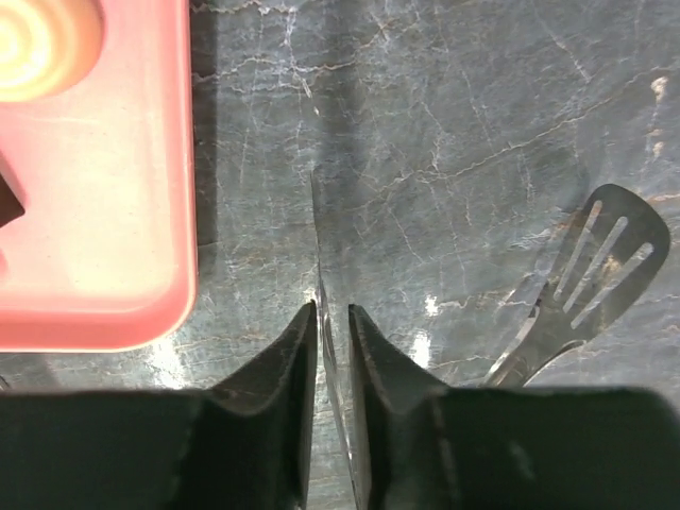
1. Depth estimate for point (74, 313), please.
6.1 inches
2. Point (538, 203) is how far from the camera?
6.3 inches
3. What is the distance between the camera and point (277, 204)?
5.7 inches
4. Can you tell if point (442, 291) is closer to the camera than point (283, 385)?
no
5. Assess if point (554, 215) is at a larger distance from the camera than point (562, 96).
yes
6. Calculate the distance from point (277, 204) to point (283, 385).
3.1 inches
